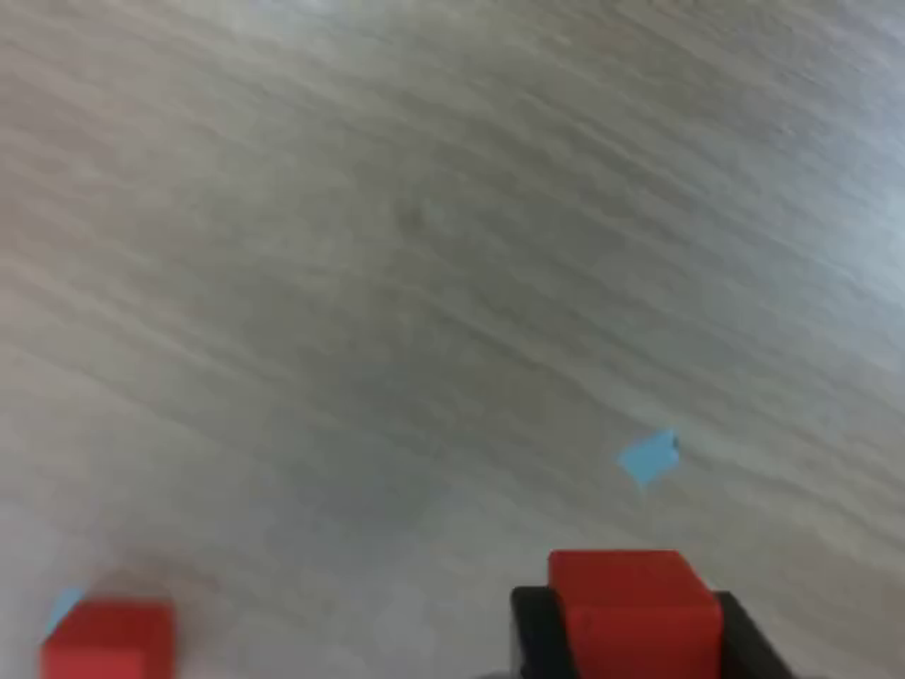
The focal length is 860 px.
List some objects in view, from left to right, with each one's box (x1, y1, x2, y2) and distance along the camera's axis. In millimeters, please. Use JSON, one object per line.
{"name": "blue tape piece", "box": [45, 588, 85, 637], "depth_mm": 234}
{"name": "blue tape piece", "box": [618, 430, 679, 489], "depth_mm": 228}

